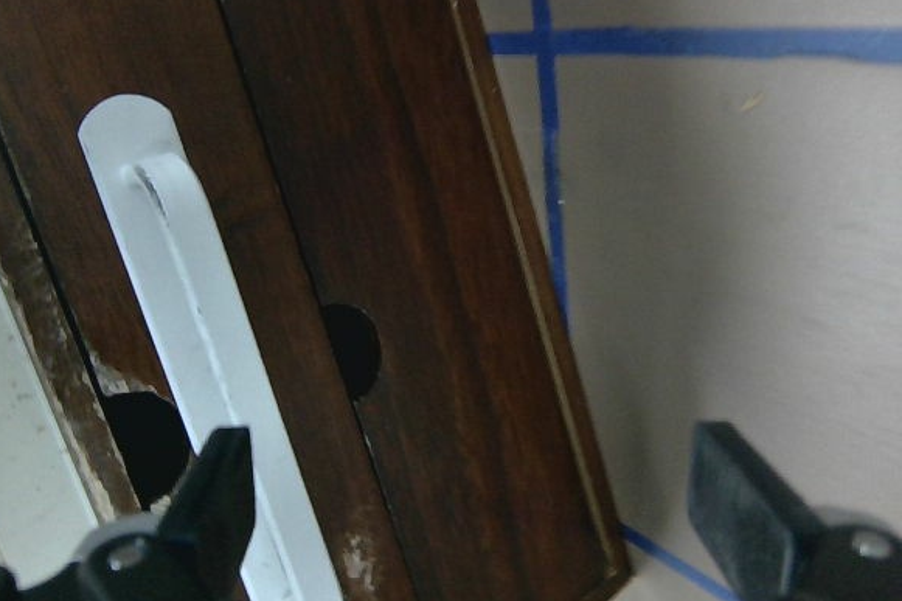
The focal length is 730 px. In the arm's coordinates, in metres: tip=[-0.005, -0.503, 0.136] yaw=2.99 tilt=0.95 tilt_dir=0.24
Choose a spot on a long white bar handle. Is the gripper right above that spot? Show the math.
Long white bar handle: at (159, 211)
Where the gripper would land: (809, 232)
Offset right in the image ≈ -0.120 m
Offset up in the image ≈ 0.014 m
Image right, in the arm's axes = (cos(yaw), sin(yaw)) = (cos(2.99), sin(2.99)) = (-0.989, 0.151)
Image up, in the arm's axes = (-sin(yaw), cos(yaw)) = (-0.151, -0.989)
Move = offset right × image right + offset up × image up = -0.120 × (-0.989, 0.151) + 0.014 × (-0.151, -0.989) = (0.117, -0.032) m
New position = tip + move = (-0.005, -0.503) + (0.117, -0.032) = (0.112, -0.535) m
Distance to move = √(0.117² + (-0.032)²) = 0.121 m
Lined up (within 0.02 m)? 0.121 ≥ 0.02, so no
